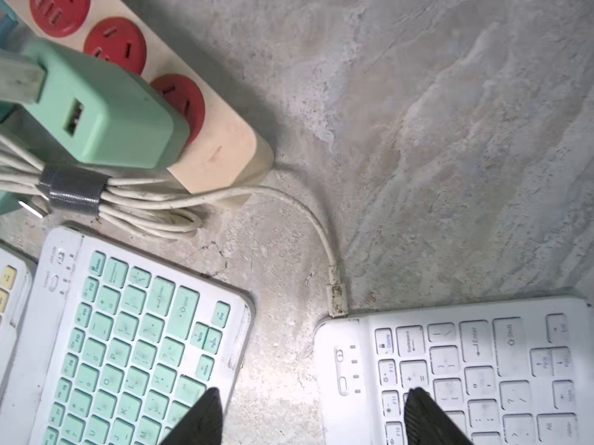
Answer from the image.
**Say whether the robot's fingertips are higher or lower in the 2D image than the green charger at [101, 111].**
Lower

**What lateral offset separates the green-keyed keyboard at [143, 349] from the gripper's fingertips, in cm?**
Left: 10.8 centimetres

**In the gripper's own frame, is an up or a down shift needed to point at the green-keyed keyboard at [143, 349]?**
Down

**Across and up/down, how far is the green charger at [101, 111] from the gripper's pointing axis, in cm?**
Left: 7.4 centimetres; up: 8.3 centimetres

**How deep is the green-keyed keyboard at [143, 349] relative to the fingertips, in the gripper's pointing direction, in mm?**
70 millimetres

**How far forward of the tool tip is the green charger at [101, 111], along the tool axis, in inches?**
1.8 inches

